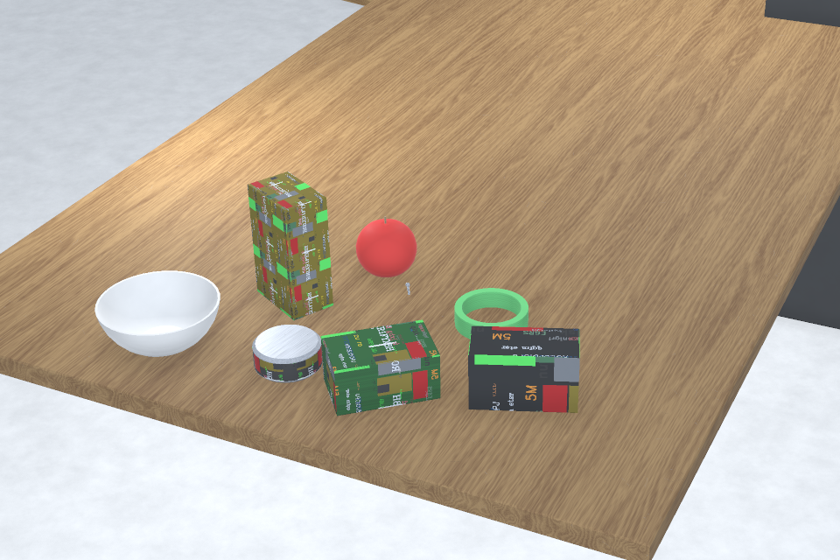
<question>Going by depth from the camera, is the box at pixel <290, 244> the nearer one relative to point <190, 228>? Return a boolean.</question>
<answer>true</answer>
<question>How much distance separates the camera from point <484, 53>, in metres?</question>
<answer>2.64 m</answer>
<question>From the camera, how far is point <808, 9>, in metres?</question>
<answer>2.72 m</answer>
<question>Distance of point <522, 313> from the lens, in metres?</question>
<answer>1.82 m</answer>
<question>What's the camera depth reading for point <477, 388>, in metres?</question>
<answer>1.67 m</answer>
<question>How far is point <403, 241> from me, looking through this camera, in metres?</question>
<answer>1.91 m</answer>
<question>From where this photo was taken, how far away is point <300, 82>, in metres?</question>
<answer>2.54 m</answer>
<question>Any idea how far point <522, 313> is from the box at pixel <290, 244>, in metres?</question>
<answer>0.31 m</answer>
